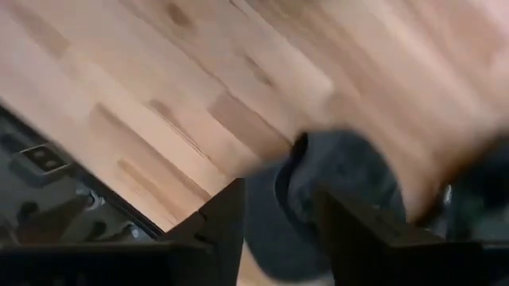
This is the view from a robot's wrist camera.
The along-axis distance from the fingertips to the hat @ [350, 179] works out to 199 millimeters.
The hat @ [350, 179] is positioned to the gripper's right.
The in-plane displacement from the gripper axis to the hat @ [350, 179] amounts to 106 millimeters to the right and 102 millimeters down.
